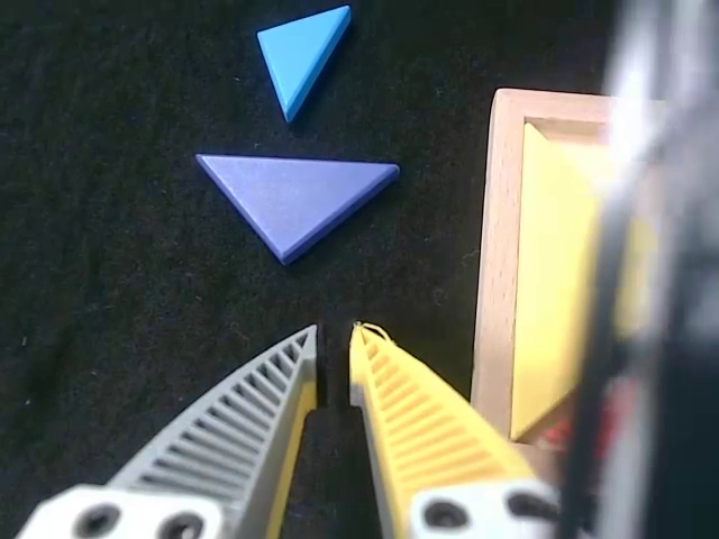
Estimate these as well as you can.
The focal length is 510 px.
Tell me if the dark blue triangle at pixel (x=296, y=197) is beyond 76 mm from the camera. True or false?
True
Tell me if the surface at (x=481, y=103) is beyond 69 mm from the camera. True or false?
True
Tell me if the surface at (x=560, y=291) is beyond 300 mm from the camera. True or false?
False
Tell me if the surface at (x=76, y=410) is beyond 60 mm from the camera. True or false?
True
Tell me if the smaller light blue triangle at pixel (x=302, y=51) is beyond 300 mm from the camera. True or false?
False
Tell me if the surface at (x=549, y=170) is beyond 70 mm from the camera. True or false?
True
